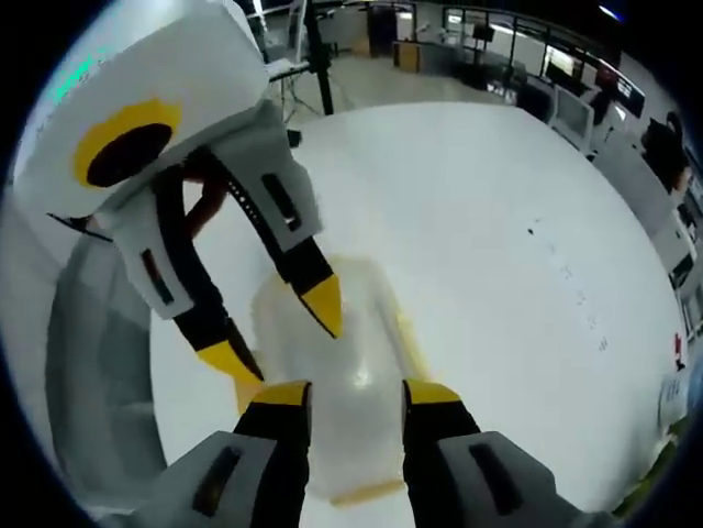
> In this picture, how far from the camera is the point at x=529, y=309 (centimetres)?
Somewhere near 21.6 cm.
> In this picture, how far from the camera is the container seen at x=341, y=385 (centimetres)?
Somewhere near 20.2 cm.
> In this picture, how far from the camera is the point at x=512, y=223 (centimetres)?
Somewhere near 28.2 cm.
> In this picture, how far from the camera is the point at x=307, y=334 (centimetres)?
Somewhere near 23.0 cm.
> In this picture, how far from the camera is the point at x=397, y=311 (centimetres)?
Somewhere near 23.5 cm.
